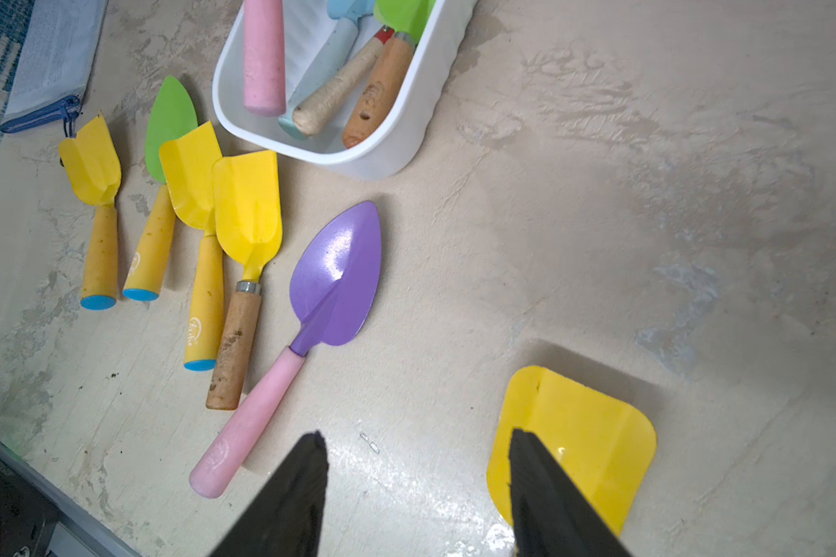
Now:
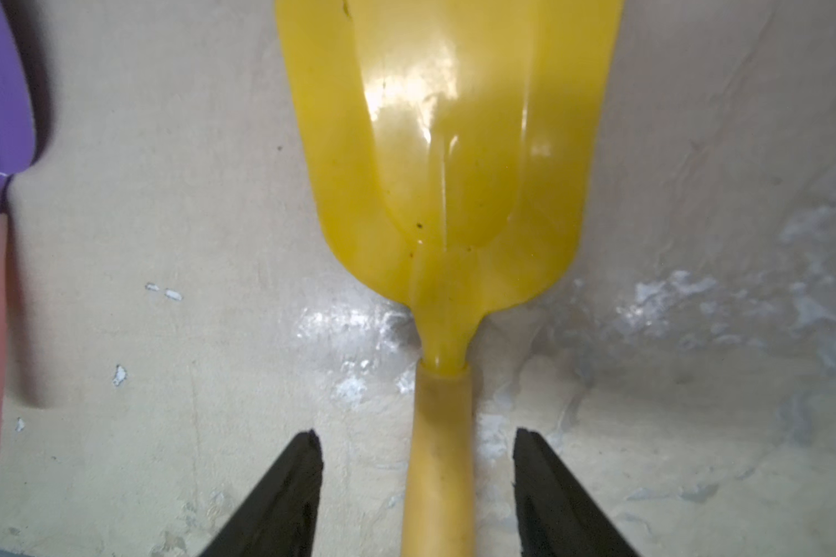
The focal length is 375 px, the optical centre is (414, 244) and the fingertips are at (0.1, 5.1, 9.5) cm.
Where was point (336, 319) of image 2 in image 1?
[465, 512]
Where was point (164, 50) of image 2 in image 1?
[434, 336]
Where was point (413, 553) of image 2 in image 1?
out of view
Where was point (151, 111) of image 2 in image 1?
[413, 355]
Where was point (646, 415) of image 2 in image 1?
out of view
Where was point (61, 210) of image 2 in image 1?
[335, 371]
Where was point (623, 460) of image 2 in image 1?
out of view
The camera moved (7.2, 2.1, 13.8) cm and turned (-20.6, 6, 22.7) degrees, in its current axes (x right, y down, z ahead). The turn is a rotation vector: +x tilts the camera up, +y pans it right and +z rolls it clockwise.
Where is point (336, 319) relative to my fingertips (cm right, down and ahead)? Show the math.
Match in image 1: (465, 512)
Lens distortion: small
With the camera's turn undone = (465, 512) rotated by (20.6, -6, -22.7) degrees = (481, 319)
Disparity in x = 481 - 336 = 145 px
Pixels from centre = 481 - 414 = 67 px
Depth = (focal length * move right - pixels from centre * move ahead) / disparity = (375 * 7.2 - 67 * 13.8) / 145 = (2700 - 924.6) / 145 = 1775.4 / 145 = 12.2 cm
Right of the camera ≈ -2.5 cm
Down from the camera ≈ 2.3 cm
Offset = (right, down, depth) - fingertips = (-2.5, 2.3, 12.2) - (0.1, 5.1, 9.5) = (-2.6, -2.8, 2.7) cm
Would closing now pinch that exact spot? no
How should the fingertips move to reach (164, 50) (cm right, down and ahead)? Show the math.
Match in image 1: (434, 336)
Lens distortion: small
With the camera's turn undone = (434, 336) rotated by (20.6, -6, -22.7) degrees = (402, 196)
Disparity in x = 402 - 164 = 238 px
Pixels from centre = 402 - 414 = -12 px
Depth = (focal length * move right - pixels from centre * move ahead) / disparity = (375 * 7.2 - (-12) * 13.8) / 238 = (2700 - (-165.6)) / 238 = 2865.6 / 238 = 12.0 cm
Right of the camera ≈ -8.0 cm
Down from the camera ≈ -5.9 cm
Offset = (right, down, depth) - fingertips = (-8.0, -5.9, 12.0) - (0.1, 5.1, 9.5) = (-8.1, -11.0, 2.5) cm
Would closing now pinch that exact spot? no
